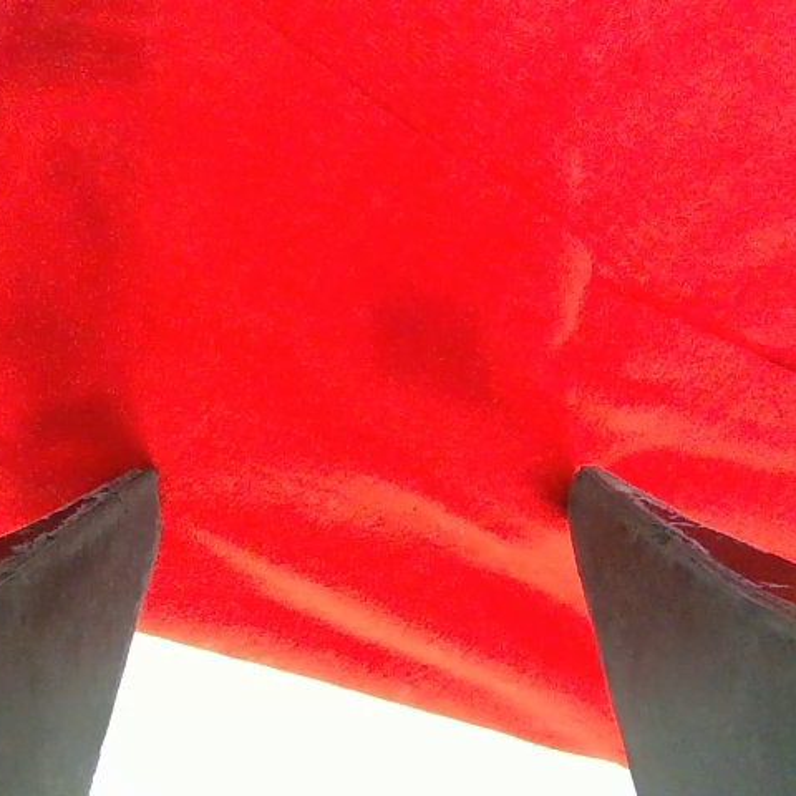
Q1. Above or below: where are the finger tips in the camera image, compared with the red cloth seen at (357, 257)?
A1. Below.

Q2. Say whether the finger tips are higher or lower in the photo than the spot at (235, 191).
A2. Lower.

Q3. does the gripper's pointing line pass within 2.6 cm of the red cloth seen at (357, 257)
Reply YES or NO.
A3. NO.

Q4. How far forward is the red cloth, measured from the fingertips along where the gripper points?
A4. About 2.7 cm.

